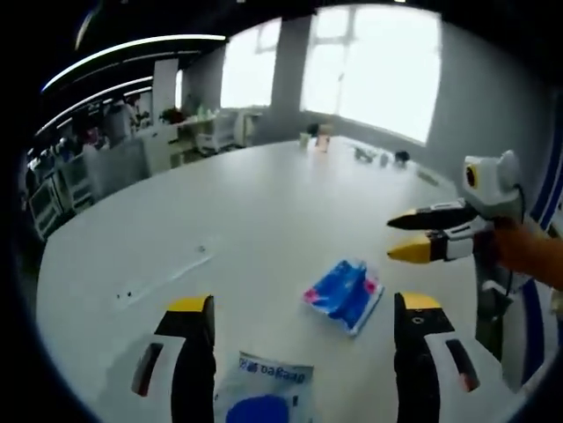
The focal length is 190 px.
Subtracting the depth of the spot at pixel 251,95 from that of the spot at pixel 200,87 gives 0.70 meters.
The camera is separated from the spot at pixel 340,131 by 2.15 meters.
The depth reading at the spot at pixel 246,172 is 0.71 meters.
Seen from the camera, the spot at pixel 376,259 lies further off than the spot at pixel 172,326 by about 0.33 meters.
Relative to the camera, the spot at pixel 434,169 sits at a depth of 1.57 meters.
